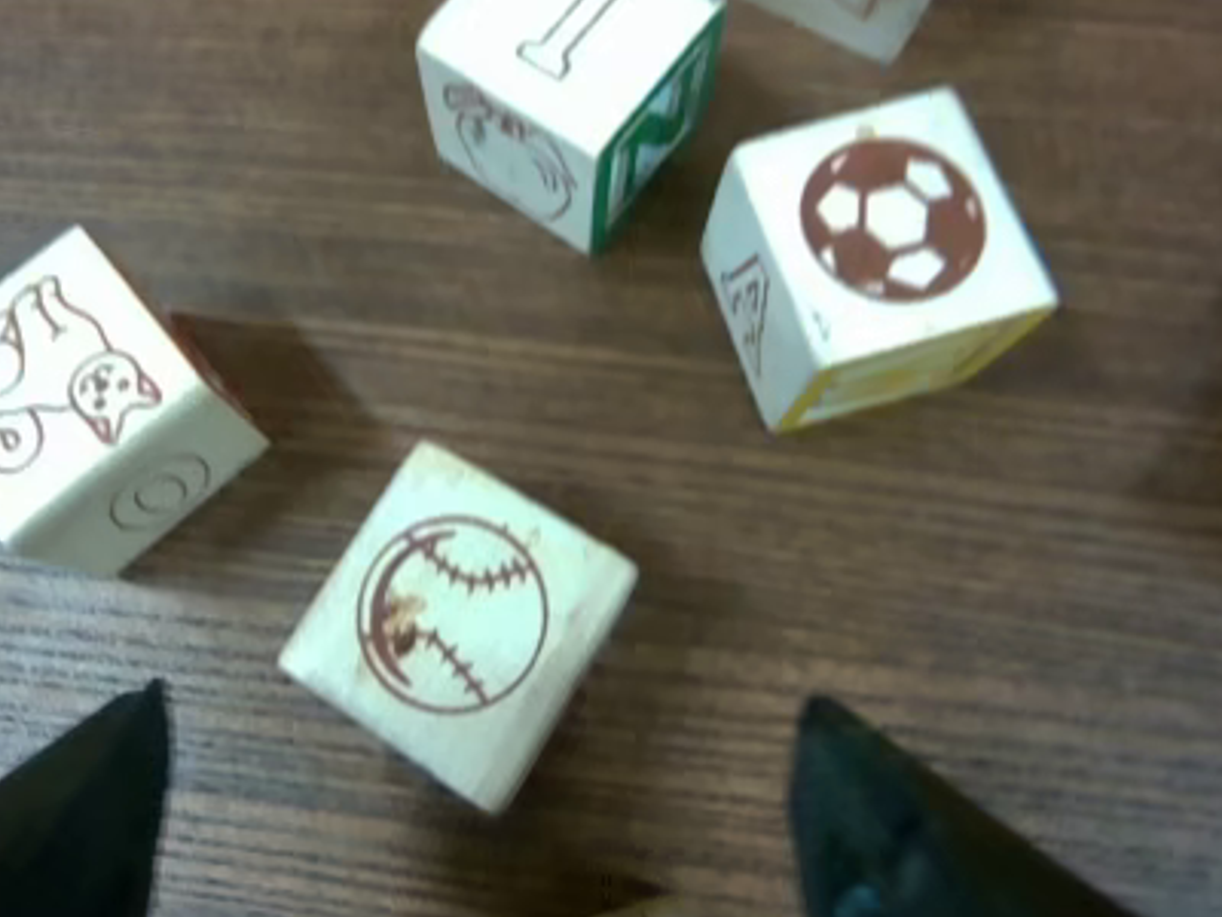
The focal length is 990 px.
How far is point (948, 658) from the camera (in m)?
0.133
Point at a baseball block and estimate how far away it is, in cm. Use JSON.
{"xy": [450, 618], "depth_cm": 10.9}
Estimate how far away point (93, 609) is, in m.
0.144
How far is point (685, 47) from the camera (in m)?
0.131
